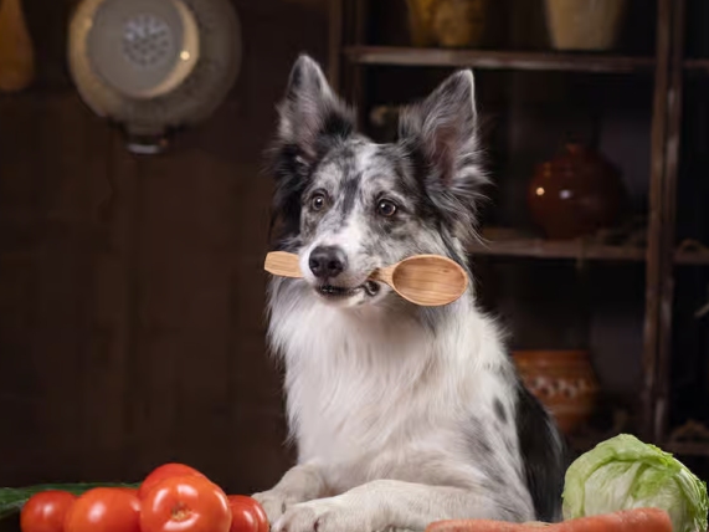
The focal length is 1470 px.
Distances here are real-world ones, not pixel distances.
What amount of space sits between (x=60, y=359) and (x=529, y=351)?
1.44 m

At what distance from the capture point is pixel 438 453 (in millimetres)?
2419

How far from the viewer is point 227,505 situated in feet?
6.17

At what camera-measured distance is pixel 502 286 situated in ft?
13.5

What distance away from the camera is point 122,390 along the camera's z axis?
14.3 feet

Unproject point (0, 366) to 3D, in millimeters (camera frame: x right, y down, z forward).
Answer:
(-1047, 296, 4373)

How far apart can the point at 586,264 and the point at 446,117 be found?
1640mm

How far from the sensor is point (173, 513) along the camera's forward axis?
1855 millimetres

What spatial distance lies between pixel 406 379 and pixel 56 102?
84.2 inches

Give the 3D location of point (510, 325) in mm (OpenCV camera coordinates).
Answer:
(436, 164, 4088)

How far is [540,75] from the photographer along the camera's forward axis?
4061 mm

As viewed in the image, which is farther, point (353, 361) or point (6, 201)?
point (6, 201)

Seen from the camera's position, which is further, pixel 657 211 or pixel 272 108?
pixel 272 108

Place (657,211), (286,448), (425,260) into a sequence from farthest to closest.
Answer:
1. (286,448)
2. (657,211)
3. (425,260)

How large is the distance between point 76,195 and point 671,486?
8.73 ft

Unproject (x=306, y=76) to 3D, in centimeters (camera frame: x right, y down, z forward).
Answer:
(-8, -33, 254)

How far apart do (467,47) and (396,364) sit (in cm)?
141

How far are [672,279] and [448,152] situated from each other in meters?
1.25

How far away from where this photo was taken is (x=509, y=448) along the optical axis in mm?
2492

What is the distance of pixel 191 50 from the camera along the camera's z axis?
4.07 meters

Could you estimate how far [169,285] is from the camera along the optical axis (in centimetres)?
433

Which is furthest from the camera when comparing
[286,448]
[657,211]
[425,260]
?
[286,448]

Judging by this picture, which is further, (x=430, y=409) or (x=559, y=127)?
(x=559, y=127)
